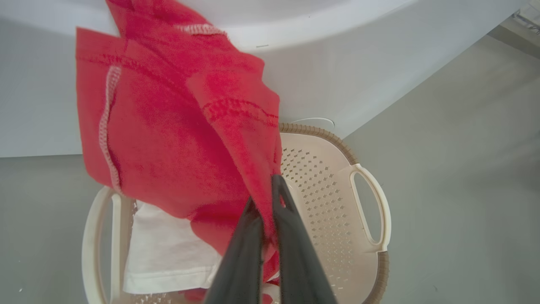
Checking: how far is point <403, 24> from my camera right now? Around 172 millimetres.
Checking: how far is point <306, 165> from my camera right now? Around 336 millimetres.
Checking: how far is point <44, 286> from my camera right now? Around 261 millimetres.
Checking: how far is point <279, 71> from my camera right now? Around 199 millimetres.
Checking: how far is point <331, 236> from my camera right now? Around 325 millimetres.
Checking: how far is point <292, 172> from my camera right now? Around 358 millimetres.
